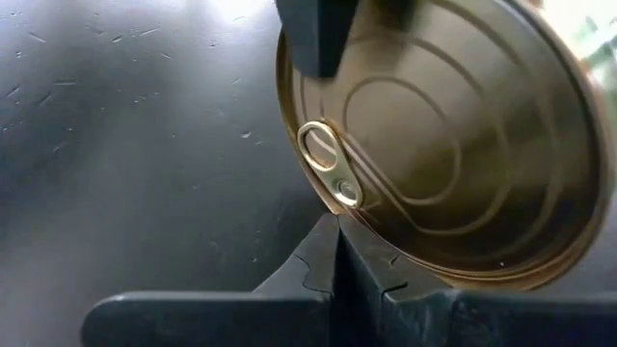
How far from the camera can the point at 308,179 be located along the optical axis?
0.385ft

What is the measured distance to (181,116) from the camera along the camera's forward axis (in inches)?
4.99

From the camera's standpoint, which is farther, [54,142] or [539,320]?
[54,142]

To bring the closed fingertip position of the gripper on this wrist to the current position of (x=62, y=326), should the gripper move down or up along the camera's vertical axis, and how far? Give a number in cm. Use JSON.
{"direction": "down", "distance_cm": 2.2}

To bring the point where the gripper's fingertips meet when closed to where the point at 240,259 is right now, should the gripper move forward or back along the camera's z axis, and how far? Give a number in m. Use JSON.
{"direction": "back", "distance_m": 0.019}

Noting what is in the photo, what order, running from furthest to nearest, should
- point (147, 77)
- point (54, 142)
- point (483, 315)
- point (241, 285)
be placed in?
point (147, 77) > point (54, 142) > point (241, 285) > point (483, 315)

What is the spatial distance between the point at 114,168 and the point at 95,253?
0.03m

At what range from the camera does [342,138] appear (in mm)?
105

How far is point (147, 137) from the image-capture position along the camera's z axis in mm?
120

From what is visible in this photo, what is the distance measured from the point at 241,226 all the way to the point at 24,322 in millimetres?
62

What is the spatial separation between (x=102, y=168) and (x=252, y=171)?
5.3cm

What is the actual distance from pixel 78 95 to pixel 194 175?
0.07 meters

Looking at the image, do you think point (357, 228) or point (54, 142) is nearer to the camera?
point (357, 228)

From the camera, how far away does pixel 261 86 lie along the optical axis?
5.47 inches

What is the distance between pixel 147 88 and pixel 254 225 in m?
0.08

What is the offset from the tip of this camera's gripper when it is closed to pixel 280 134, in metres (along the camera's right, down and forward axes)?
(-0.022, -0.036, 0.015)

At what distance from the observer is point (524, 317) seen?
0.113 ft

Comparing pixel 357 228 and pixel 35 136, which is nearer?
pixel 357 228

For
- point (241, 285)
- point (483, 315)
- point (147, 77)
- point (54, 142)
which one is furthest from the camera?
point (147, 77)

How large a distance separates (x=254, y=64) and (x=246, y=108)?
2.9 cm

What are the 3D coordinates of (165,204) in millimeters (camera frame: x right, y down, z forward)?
(-48, 9, 104)

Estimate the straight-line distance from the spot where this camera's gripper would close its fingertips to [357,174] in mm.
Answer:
21

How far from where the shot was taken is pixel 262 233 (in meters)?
0.09

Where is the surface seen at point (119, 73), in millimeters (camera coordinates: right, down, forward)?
(-85, -46, 138)

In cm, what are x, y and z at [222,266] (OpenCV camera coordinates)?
(-2.6, 2.6, 9.1)

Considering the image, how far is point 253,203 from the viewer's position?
99 millimetres

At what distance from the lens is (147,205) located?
0.341 feet
